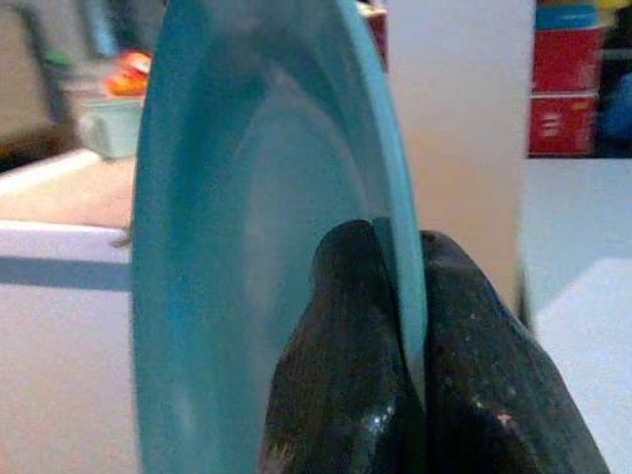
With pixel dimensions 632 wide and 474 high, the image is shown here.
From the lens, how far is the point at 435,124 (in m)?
0.331

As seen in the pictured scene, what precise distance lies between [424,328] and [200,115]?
0.455ft

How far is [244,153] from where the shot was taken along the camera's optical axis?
168mm

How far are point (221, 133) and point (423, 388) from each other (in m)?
0.133

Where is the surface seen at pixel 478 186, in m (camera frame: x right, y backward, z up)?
(0.109, -0.338, 0.034)

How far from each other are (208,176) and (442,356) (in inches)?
5.71

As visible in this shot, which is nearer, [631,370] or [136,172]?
[136,172]

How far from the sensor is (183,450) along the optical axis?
0.205m

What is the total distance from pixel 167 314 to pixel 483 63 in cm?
23.3

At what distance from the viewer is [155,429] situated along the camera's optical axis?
212mm

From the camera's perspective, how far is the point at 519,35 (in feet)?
0.965

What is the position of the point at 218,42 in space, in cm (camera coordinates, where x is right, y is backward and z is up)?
(-2.9, -15.5, 5.9)

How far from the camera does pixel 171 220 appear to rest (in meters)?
0.210

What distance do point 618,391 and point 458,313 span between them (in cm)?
30.9

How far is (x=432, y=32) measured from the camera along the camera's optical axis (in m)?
0.311

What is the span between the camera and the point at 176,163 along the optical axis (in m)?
0.199

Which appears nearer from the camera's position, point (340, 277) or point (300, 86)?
point (340, 277)

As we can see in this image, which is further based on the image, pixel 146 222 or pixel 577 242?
pixel 577 242

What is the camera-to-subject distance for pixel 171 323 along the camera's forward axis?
0.709 ft

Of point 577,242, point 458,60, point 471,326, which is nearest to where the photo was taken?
point 471,326

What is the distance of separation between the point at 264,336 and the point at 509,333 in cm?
11.6

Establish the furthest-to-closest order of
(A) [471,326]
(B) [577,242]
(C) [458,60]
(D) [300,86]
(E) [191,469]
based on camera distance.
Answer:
1. (B) [577,242]
2. (C) [458,60]
3. (E) [191,469]
4. (D) [300,86]
5. (A) [471,326]

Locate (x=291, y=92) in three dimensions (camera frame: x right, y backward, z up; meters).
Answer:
(-0.006, -0.134, 0.038)
